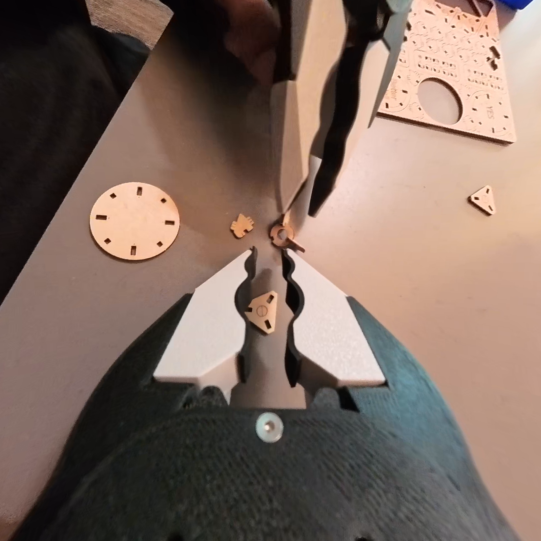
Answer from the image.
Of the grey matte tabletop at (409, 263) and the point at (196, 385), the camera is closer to the point at (196, 385).
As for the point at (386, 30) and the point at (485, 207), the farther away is the point at (485, 207).
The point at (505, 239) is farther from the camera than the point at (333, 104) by 73 mm.
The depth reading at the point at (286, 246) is 171 mm.
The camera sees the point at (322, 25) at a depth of 100 mm.
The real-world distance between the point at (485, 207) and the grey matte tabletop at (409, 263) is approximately 104 mm.
